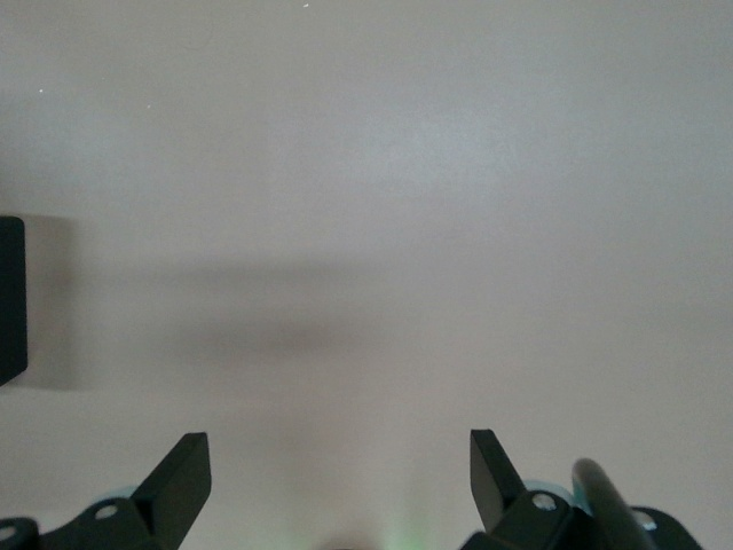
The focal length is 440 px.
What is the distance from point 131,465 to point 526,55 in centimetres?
80.6

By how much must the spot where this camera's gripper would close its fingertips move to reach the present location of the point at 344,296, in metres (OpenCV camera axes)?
(-0.024, -0.033, 0.457)

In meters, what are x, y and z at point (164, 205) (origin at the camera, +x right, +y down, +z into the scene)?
(-0.279, -0.097, 0.599)

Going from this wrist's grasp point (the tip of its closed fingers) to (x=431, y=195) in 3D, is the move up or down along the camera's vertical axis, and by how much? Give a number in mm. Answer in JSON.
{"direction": "up", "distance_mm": 169}

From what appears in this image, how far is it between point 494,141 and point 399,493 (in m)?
0.531

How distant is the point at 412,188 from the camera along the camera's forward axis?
1.951ft

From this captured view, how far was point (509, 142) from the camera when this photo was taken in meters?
0.584

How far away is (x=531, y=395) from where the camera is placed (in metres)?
0.646

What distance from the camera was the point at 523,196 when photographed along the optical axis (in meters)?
0.596

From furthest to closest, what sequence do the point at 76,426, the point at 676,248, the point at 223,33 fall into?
the point at 76,426 > the point at 676,248 > the point at 223,33

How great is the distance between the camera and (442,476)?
669 mm

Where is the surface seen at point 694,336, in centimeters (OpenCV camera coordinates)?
(46.7, 8.5, 63.0)

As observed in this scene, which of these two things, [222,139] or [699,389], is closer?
[222,139]

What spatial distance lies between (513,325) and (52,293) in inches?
25.74

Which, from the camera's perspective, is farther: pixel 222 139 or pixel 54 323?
pixel 54 323

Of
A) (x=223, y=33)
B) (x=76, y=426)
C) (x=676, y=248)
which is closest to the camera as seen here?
(x=223, y=33)

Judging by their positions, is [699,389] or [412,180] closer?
[412,180]

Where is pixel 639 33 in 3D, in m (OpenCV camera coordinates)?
(0.344, -0.310, 0.559)

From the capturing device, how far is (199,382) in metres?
0.643

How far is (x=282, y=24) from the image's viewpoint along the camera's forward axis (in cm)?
55.9

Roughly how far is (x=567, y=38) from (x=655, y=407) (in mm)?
533

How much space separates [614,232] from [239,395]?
0.577m

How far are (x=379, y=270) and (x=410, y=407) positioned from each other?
20.8 cm

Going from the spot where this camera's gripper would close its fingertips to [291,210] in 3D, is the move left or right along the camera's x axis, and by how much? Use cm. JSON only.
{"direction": "left", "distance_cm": 9.5}

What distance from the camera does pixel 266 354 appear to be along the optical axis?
0.636m

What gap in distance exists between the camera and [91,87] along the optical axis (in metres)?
0.573

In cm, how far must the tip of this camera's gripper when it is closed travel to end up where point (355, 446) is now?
53.3
